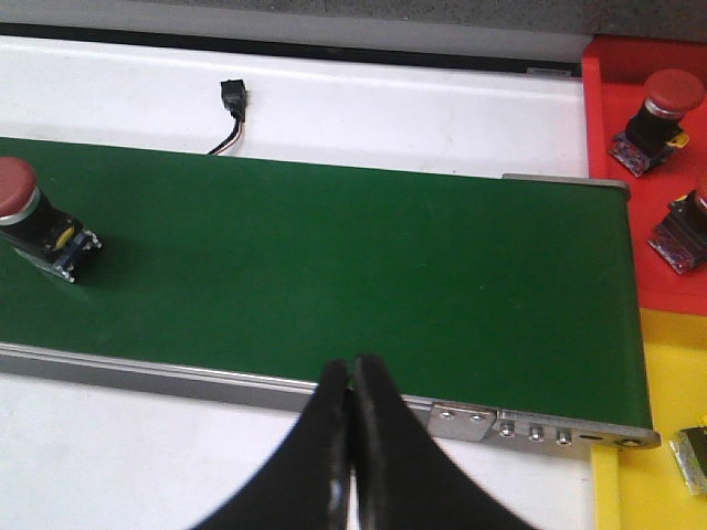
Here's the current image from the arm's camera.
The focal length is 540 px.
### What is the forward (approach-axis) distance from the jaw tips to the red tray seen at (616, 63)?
The red tray seen at (616, 63): 38.5 centimeters.

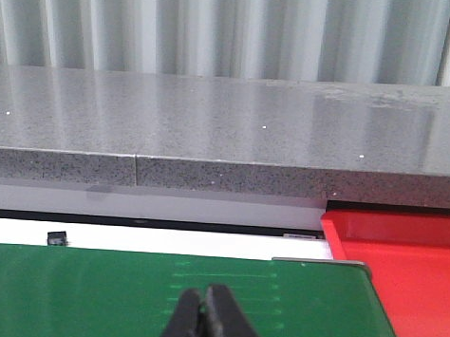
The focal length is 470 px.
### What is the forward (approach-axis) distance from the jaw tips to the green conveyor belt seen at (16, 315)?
The green conveyor belt seen at (16, 315): 16.5 centimeters.

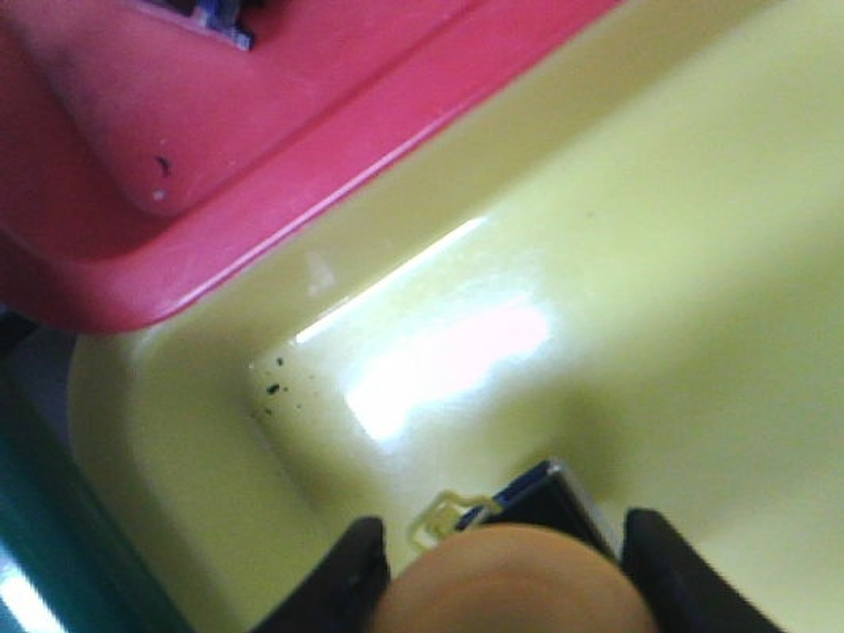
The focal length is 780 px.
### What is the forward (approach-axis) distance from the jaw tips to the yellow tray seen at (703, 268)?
The yellow tray seen at (703, 268): 6.9 centimeters.

